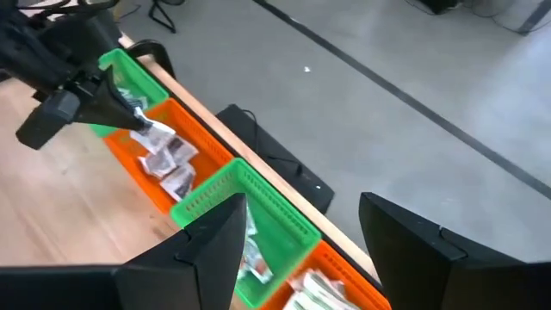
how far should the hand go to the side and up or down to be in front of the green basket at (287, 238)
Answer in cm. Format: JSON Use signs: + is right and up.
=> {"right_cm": -0.1, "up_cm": -18.1}
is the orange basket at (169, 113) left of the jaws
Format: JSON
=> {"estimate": true}
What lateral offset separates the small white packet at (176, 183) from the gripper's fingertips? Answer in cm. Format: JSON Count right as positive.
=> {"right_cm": -16.1}
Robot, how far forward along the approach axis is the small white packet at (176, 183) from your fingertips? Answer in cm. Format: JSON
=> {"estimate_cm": 26.6}
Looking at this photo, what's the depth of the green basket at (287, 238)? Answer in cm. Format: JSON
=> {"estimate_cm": 37.7}
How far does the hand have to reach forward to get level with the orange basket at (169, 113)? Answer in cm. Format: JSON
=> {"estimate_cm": 32.9}
